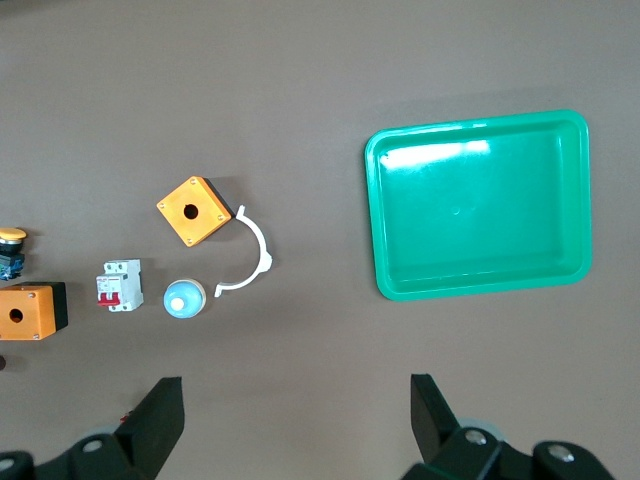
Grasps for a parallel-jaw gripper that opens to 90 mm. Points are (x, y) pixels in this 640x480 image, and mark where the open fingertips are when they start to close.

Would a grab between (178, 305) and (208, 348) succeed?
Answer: No

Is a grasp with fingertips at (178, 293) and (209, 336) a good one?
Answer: No

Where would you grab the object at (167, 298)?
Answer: [[172, 276], [202, 316]]

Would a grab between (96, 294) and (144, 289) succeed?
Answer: Yes

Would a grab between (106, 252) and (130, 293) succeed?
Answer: No

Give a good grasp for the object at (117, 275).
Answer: [[95, 295], [144, 285]]

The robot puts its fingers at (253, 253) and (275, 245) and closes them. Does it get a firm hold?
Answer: Yes

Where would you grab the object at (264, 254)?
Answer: [[255, 258], [277, 265]]

